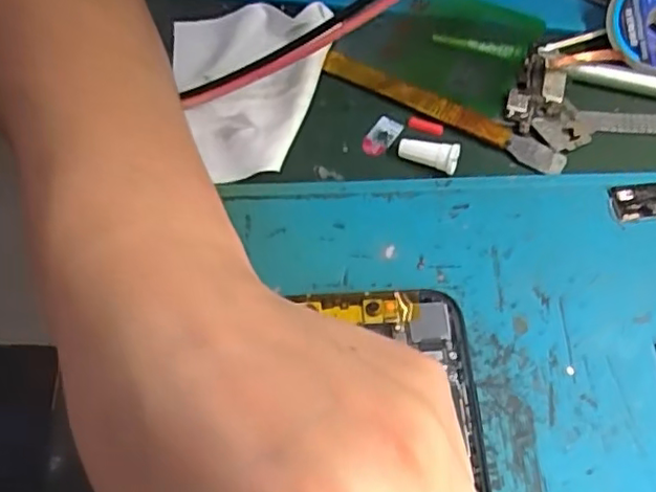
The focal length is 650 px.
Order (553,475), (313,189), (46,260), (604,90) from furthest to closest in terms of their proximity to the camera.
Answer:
1. (604,90)
2. (313,189)
3. (553,475)
4. (46,260)

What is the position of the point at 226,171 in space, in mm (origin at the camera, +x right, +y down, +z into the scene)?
(-38, -27, 253)

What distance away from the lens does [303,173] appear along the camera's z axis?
0.832 ft

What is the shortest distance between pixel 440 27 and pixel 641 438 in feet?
0.620

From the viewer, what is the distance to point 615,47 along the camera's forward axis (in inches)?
10.83

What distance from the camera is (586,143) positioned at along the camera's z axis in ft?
0.862

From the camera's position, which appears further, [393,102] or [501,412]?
[393,102]

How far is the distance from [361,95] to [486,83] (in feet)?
0.171

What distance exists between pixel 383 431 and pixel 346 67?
0.189 meters

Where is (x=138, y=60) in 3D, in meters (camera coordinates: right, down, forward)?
(-0.059, -0.057, 0.212)

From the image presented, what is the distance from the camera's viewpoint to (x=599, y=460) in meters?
0.193

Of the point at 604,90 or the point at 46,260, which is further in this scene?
the point at 604,90

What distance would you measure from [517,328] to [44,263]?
0.148m

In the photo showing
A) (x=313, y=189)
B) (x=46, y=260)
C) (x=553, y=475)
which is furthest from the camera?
(x=313, y=189)

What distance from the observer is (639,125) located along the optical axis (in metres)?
0.269

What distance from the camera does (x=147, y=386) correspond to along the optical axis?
0.133 m

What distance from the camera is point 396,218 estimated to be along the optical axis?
24.2cm

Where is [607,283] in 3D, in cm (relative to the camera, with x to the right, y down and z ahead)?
(10.0, 1.4, 22.7)

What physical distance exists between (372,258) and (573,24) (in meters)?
0.148

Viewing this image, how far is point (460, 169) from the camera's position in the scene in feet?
0.830

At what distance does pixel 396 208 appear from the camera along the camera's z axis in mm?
244

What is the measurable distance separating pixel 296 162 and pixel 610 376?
13.8 centimetres

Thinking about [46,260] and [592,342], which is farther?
[592,342]
